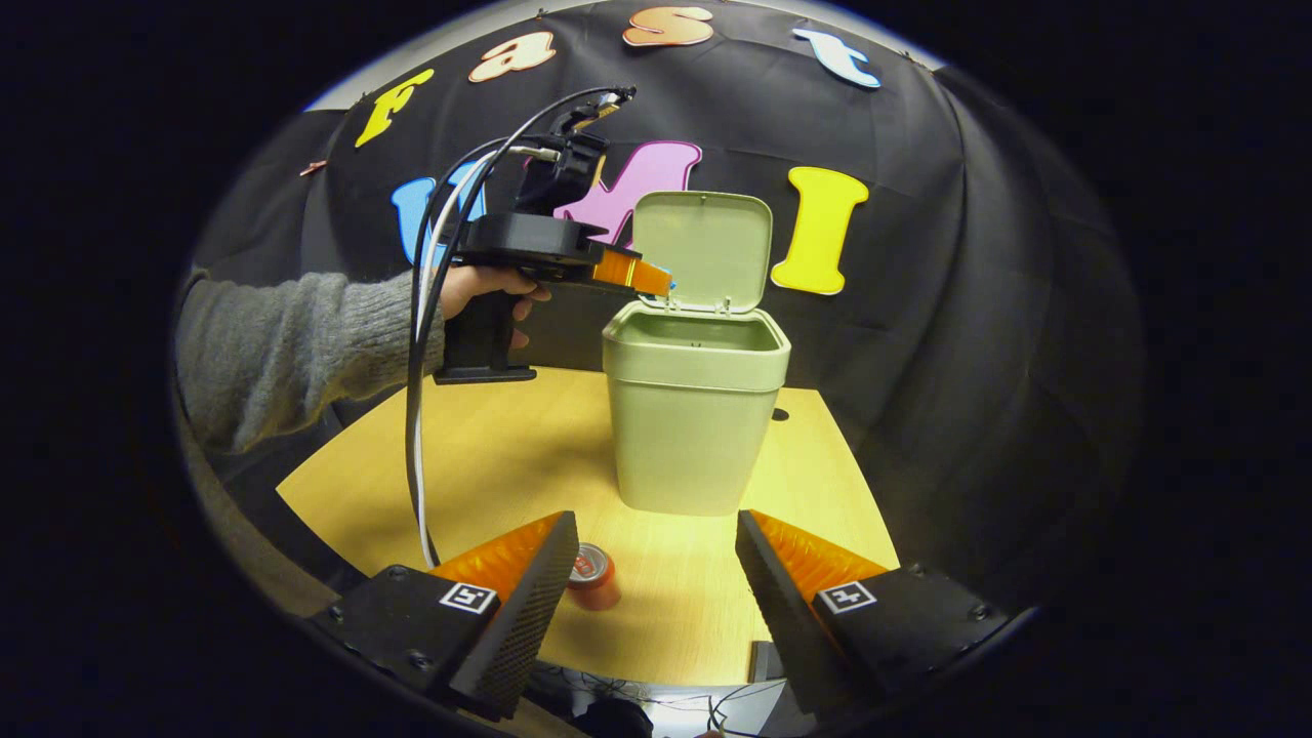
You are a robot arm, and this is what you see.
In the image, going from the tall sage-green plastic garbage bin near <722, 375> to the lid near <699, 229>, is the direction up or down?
Up.

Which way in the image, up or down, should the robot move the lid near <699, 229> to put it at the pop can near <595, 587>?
Down.

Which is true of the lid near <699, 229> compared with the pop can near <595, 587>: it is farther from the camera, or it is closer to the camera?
Farther.

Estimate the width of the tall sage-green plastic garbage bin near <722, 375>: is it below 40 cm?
Yes.

